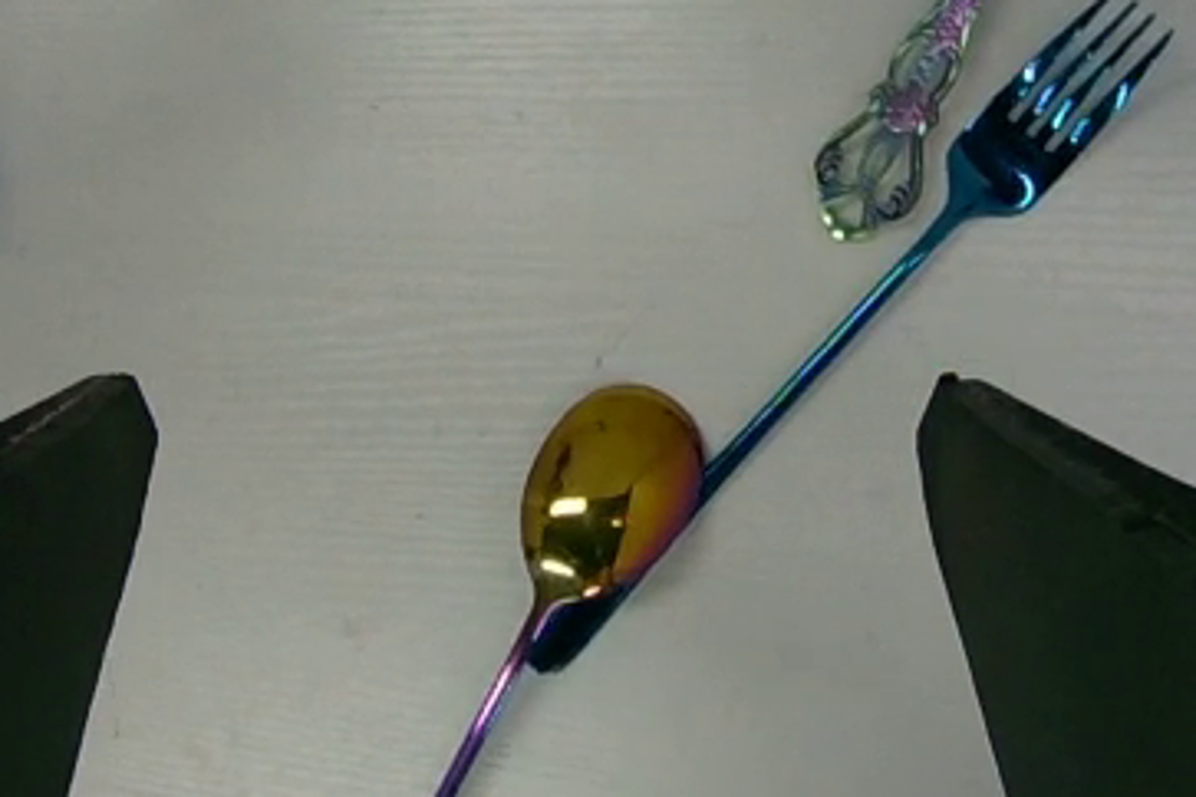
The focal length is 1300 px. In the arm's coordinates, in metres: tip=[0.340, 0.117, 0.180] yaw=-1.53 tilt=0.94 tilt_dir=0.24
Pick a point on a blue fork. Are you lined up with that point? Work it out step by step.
Blue fork: at (1046, 116)
Spot straight below the gripper: (726, 351)
Offset right in the image ≈ 0.075 m
Offset up in the image ≈ 0.055 m
Image right, in the arm's axes = (cos(yaw), sin(yaw)) = (cos(-1.53), sin(-1.53)) = (0.041, -0.999)
Image up, in the arm's axes = (-sin(yaw), cos(yaw)) = (0.999, 0.041)
Move = offset right · image right + offset up · image up = 0.075 · (0.041, -0.999) + 0.055 · (0.999, 0.041) = (0.058, -0.073) m
New position = tip + move = (0.340, 0.117) + (0.058, -0.073) = (0.398, 0.044) m
Length of the move = √(0.058² + (-0.073)²) = 0.093 m
Lined up (within 0.02 m)? 0.093 ≥ 0.02, so no
